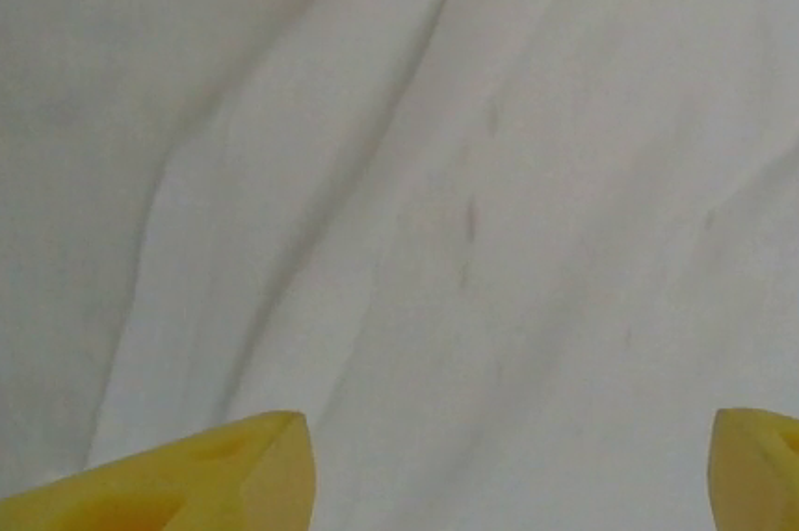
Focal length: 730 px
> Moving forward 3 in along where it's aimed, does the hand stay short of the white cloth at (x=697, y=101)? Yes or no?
yes
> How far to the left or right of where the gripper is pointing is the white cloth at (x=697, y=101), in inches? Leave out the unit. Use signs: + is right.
2.4
